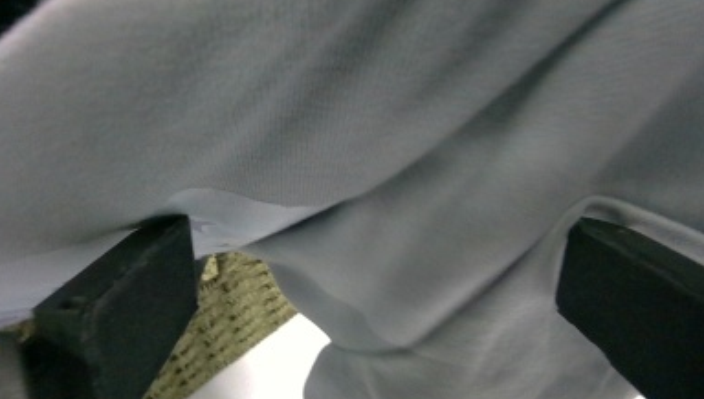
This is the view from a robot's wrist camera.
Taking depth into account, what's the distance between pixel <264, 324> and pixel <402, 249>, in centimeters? 22.3 cm
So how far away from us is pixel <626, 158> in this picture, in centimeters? 7.8 cm
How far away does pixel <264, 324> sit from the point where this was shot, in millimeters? 285 mm
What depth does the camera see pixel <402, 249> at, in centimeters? 9.1 cm
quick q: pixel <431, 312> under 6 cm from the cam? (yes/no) no
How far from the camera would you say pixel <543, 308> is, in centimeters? 9.4 cm
